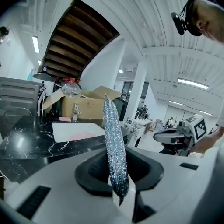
lens-to-surface at (163, 96) distance - 12.4 ft
the scrubber located at (114, 149)/the surface at (94, 63) farther from lens - The surface at (94, 63)
estimated 3D distance, the scrubber located at (114, 149) to the surface at (173, 78) - 11.2 ft
true distance the surface at (141, 134) to the surface at (163, 96) - 13.6 ft
distance camera to the surface at (63, 105) - 2.0 ft
deeper object, the surface at (84, 61) vs the surface at (141, 134) - The surface at (84, 61)
